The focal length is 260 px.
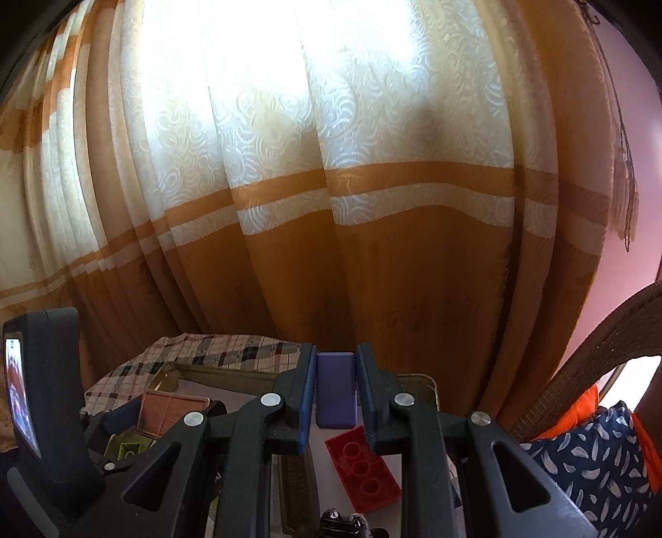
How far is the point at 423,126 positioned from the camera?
11.05 inches

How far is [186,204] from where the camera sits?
0.35m

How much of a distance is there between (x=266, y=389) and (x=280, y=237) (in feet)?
0.67

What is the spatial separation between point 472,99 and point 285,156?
255mm

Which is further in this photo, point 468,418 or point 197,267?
point 197,267

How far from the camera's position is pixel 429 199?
12.79 inches

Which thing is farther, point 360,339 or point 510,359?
point 360,339

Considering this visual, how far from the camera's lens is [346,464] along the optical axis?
144 millimetres

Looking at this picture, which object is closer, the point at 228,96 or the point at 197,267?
the point at 228,96

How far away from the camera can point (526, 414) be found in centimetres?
23.1

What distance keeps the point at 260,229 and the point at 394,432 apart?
30.6 cm

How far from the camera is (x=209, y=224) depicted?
386 millimetres

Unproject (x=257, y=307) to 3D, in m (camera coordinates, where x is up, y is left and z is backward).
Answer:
(-0.044, 0.149, -0.479)

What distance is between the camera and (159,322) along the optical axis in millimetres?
517

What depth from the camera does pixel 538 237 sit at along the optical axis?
197mm

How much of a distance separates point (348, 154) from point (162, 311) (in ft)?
1.79

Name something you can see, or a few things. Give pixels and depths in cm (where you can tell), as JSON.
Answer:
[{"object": "wicker chair", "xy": [600, 364]}, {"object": "navy patterned cushion", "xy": [588, 468]}, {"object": "purple block", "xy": [335, 389], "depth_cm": 10.1}, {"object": "red brick", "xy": [362, 468], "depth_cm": 13.9}]

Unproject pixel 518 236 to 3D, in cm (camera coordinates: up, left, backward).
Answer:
(5.8, -22.1, -24.3)
